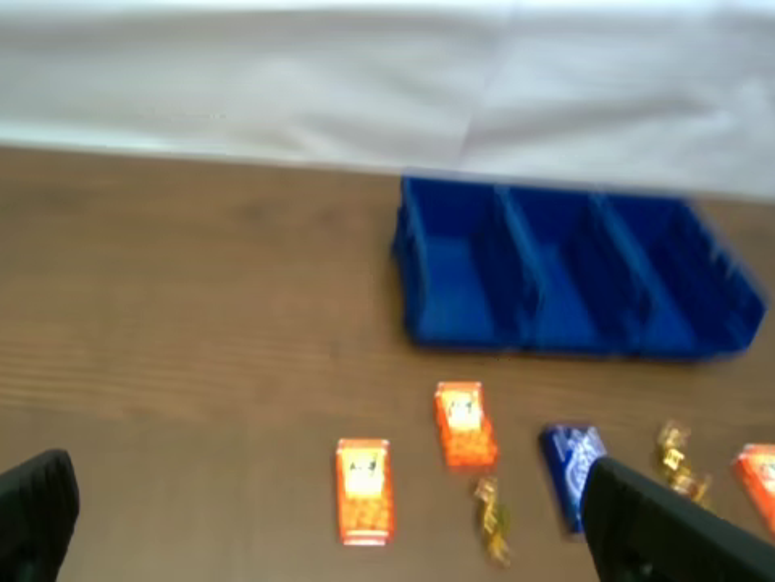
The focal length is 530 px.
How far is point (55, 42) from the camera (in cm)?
54.3
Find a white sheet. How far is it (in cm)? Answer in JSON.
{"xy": [664, 94], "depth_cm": 58.5}
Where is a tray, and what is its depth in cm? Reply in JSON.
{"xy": [493, 240], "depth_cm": 50.6}
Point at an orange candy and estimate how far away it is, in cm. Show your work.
Pixel: (464, 422)
Opposite edges: (456, 382), (474, 467)
Size in pixels = sqrt((474 - 456)^2 + (467 - 382)^2) = 87 px
Physical size: about 7.3 cm
Depth = focal length * physical size / size in pixels = 530 * 7.3 / 87 = 44.5 cm
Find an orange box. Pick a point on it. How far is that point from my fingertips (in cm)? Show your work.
Where the fingertips would meet: pixel (319, 486), depth: about 9.6 cm
Orange box: pixel (364, 482), depth: about 37.5 cm
Forward = object depth - fingertip depth = 37.5 - 9.6 = 27.9 cm
Right of the fingertips: about 3.3 cm
Down from the fingertips: about 10.0 cm
Total distance = sqrt(forward^2 + right^2 + down^2) = sqrt(27.9^2 + 3.3^2 + 10.0^2) = 29.8 cm
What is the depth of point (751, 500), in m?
0.395
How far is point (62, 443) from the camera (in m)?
0.377
